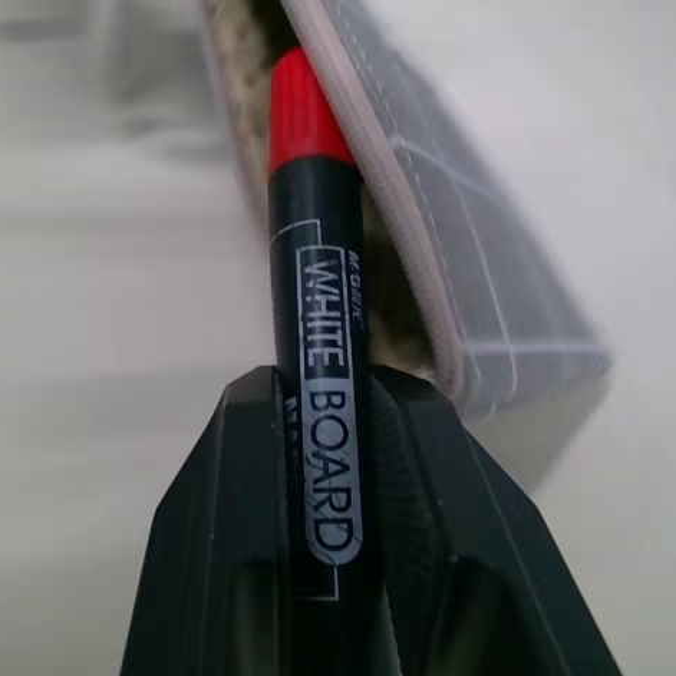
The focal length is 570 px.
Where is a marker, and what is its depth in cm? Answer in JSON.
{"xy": [315, 178], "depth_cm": 9.9}
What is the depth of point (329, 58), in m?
0.10
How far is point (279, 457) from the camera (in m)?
0.07
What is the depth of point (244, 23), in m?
0.13
